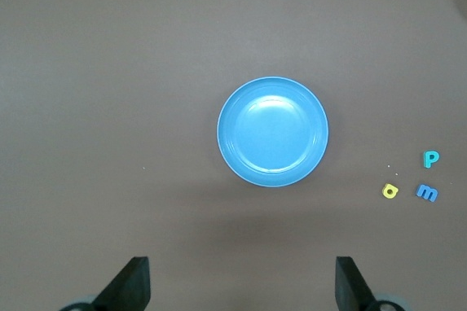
[request] Left or right of the claw is the blue plate at column 272, row 124? Format: JSON
[reply] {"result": "right"}
[request] Along the gripper's pointing direction, would the blue plate at column 272, row 124 lie beyond a 60 cm advance? Format: JSON
[reply] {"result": false}
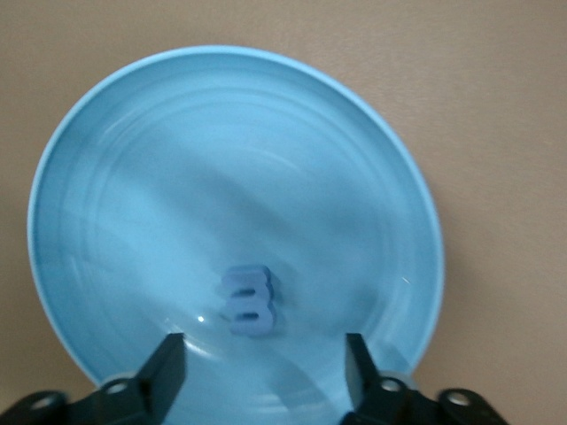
[request] Left or right of the claw is the blue plate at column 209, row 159? Format: JSON
[reply] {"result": "left"}
